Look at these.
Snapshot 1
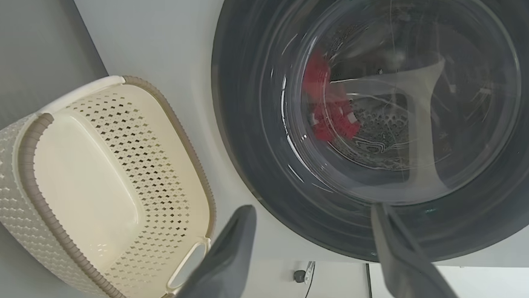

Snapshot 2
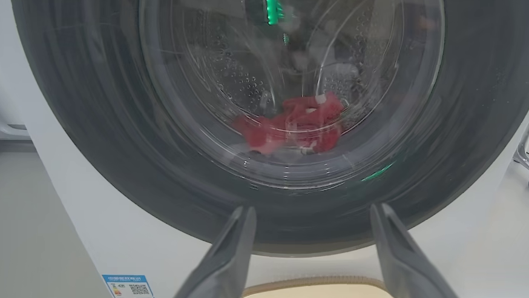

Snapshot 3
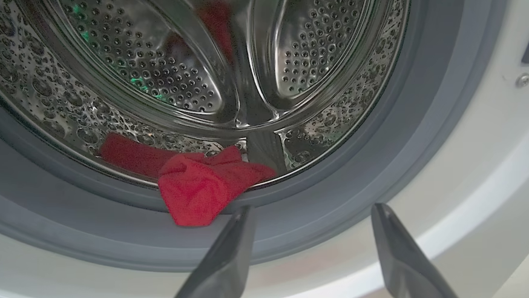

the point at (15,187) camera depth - 20 cm
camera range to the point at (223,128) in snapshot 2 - 35 cm
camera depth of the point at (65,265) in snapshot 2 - 53 cm
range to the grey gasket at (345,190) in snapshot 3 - 22 cm
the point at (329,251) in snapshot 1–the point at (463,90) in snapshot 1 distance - 33 cm
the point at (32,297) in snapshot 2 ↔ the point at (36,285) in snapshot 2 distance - 2 cm
